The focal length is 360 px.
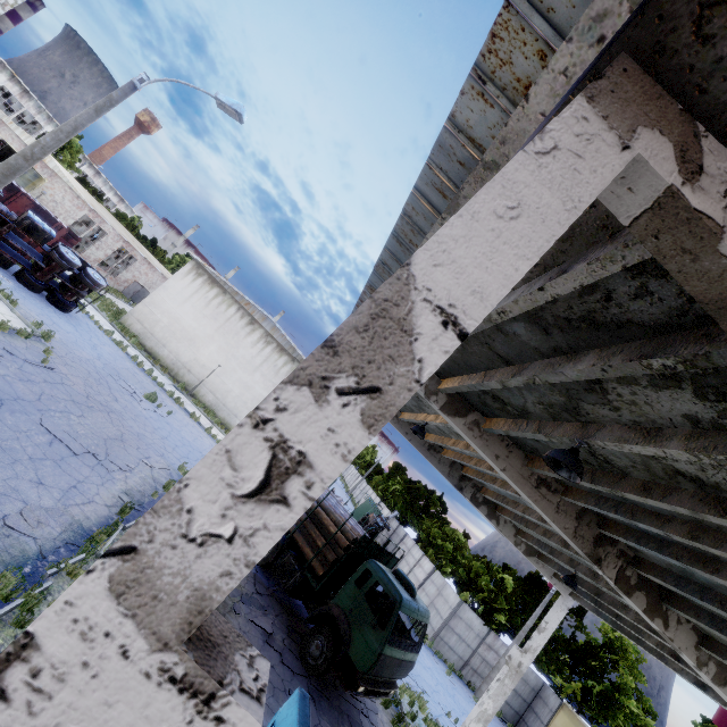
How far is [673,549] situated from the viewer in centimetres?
638

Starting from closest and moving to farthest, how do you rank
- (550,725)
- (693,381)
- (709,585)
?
(693,381) < (709,585) < (550,725)

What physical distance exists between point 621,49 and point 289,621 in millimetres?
15867

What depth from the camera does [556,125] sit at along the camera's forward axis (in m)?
1.64

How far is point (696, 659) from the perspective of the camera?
25.8 ft

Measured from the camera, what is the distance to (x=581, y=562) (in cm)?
1152

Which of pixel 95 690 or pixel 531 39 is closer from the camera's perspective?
pixel 95 690

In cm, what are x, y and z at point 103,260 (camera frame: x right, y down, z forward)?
(-2662, -1054, 3728)

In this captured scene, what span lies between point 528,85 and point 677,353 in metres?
2.16

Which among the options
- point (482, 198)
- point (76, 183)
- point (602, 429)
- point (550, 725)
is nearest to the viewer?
point (482, 198)

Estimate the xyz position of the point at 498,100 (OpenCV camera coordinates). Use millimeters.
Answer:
(895, -1749, 2418)

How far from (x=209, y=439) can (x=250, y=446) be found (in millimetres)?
24570

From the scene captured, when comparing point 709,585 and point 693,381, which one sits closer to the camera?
point 693,381

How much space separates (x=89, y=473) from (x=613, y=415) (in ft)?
42.5

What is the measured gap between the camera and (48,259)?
19281 millimetres

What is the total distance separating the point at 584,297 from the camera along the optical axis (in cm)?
326

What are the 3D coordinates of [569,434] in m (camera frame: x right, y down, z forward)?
(2.95, 1.01, 5.20)

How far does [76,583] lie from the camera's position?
3.76 ft

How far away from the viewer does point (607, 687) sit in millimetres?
25781

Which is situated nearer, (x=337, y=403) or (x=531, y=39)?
(x=337, y=403)

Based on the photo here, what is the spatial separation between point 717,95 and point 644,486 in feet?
16.9

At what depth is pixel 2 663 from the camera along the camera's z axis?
109 centimetres

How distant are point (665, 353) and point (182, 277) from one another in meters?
32.9
